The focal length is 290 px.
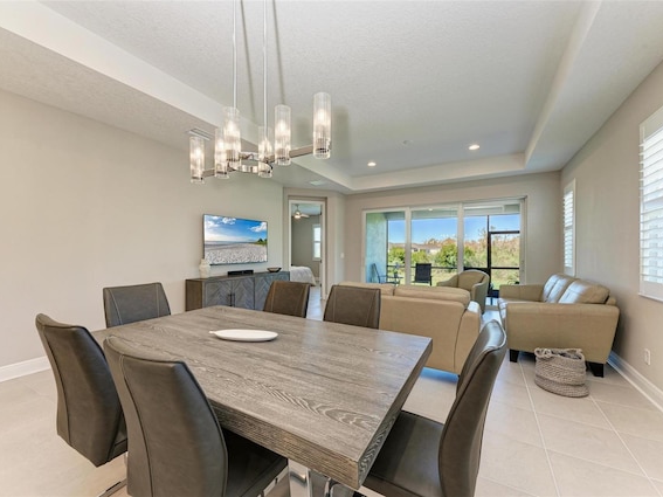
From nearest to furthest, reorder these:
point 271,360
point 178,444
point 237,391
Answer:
point 178,444, point 237,391, point 271,360

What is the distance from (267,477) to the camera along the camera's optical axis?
1.06 meters

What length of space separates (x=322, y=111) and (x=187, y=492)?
6.04 feet

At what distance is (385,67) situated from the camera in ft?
8.55

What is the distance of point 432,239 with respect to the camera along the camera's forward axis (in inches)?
246

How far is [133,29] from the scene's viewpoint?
2.18 meters

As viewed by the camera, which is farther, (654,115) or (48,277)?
(48,277)

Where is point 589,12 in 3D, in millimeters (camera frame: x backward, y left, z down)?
(-1832, -1622, -1482)

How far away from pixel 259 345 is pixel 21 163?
3112mm

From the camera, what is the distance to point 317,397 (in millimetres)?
998

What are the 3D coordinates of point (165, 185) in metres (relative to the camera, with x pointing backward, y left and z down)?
(-3.90, 2.24, -0.85)

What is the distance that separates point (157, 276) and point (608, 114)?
5.49m

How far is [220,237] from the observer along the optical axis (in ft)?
15.1

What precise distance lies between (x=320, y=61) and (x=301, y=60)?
0.17m

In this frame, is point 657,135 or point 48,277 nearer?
point 657,135

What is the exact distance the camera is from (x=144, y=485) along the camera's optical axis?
3.02ft

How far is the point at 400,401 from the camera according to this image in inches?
41.6

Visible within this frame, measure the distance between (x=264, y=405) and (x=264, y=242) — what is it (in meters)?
4.73

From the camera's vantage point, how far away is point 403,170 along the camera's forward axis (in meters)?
5.99

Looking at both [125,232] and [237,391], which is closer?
[237,391]

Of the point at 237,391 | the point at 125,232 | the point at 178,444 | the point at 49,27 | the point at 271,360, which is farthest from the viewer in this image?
the point at 125,232

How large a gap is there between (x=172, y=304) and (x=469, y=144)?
4.96 m

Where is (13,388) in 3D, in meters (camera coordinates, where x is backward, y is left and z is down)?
(-2.47, 2.73, 1.20)
